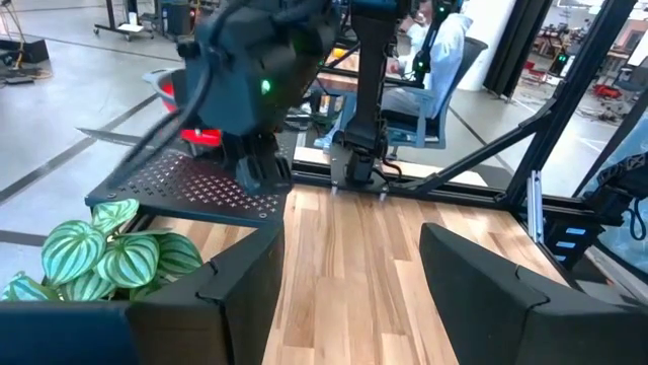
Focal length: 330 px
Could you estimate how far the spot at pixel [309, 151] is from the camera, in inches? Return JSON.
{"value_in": 33.1}

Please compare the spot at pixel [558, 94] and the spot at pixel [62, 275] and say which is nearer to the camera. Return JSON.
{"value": "spot at pixel [62, 275]"}

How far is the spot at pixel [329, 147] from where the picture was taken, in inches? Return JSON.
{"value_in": 33.9}

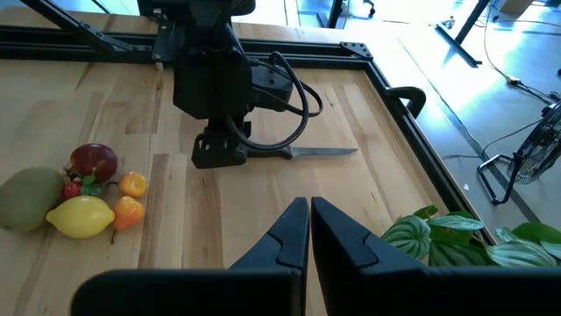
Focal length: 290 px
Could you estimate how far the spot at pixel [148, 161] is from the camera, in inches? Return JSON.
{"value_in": 15.0}

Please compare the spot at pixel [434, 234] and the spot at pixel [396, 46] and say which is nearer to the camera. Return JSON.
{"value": "spot at pixel [434, 234]"}

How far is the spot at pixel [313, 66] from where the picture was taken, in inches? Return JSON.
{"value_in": 23.3}

